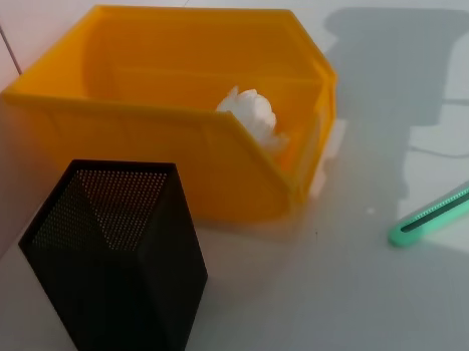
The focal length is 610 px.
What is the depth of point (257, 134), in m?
0.486
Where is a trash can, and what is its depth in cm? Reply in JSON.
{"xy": [128, 123], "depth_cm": 42.1}
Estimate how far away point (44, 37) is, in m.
0.517
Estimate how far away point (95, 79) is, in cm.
53.3
